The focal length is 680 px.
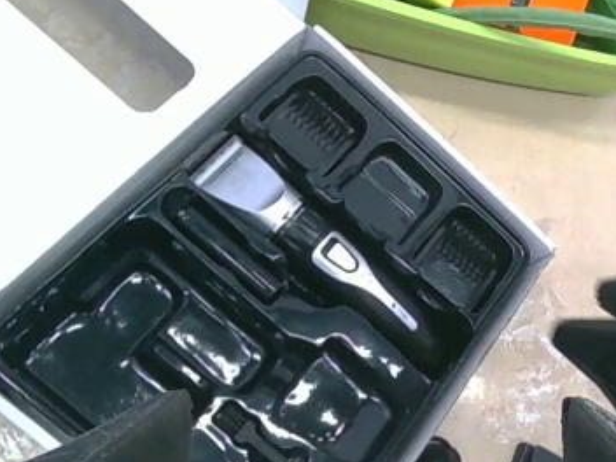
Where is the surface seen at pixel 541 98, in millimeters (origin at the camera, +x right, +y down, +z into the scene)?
(188, -107, 539)

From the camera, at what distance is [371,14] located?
435 millimetres

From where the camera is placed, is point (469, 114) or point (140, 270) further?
point (469, 114)

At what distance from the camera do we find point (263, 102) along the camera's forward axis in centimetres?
41.2

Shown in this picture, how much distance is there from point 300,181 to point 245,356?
4.17 inches

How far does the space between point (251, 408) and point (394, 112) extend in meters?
0.198

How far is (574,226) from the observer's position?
50.6cm

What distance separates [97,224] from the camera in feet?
1.207

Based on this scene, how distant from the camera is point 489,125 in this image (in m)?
0.517

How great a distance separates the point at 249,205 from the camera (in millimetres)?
397

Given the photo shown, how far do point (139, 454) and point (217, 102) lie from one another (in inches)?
11.73

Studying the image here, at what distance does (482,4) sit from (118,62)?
0.786ft

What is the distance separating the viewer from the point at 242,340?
393mm

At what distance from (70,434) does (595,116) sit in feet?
1.490

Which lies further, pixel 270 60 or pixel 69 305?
pixel 270 60

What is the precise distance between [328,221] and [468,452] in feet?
0.580

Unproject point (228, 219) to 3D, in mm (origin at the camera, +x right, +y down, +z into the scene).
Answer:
(-42, -5, 384)

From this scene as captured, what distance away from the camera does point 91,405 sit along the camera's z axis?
375mm

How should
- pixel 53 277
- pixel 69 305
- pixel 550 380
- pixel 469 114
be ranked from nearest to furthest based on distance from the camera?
pixel 53 277 < pixel 69 305 < pixel 550 380 < pixel 469 114

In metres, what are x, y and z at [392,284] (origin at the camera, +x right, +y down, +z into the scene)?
(0.050, 0.032, 0.402)

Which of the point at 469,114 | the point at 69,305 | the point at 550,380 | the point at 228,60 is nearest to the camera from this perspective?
the point at 69,305

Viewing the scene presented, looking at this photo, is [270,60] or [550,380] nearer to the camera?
[270,60]

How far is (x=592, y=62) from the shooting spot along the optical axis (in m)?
0.457
